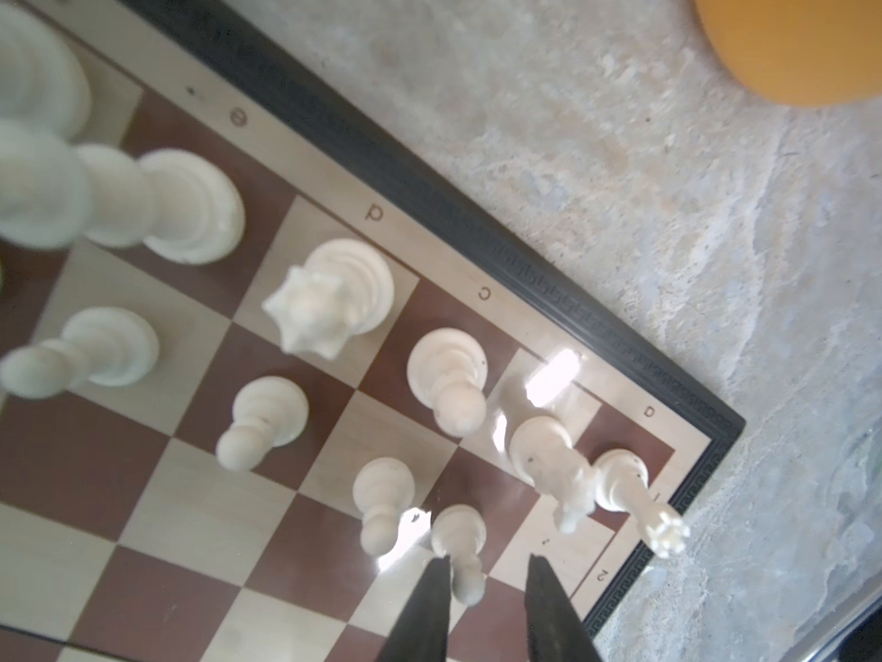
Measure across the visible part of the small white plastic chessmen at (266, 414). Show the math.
Physical span ≈ 2.2 cm
Endpoints: (216, 450), (301, 390)
Apparent span = √((301 − 216)² + (450 − 390)²) = 104 px
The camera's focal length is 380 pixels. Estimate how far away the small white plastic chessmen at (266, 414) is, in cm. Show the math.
Depth = focal length × physical span ÷ apparent span = 380 × 2.2 ÷ 104 = 8.0 cm
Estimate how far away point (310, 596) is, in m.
0.110
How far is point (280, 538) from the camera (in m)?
0.104
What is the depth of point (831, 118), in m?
0.119
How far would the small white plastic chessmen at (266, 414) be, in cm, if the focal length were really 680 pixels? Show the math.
Depth = focal length × physical span ÷ apparent span = 680 × 2.2 ÷ 104 = 14.4 cm
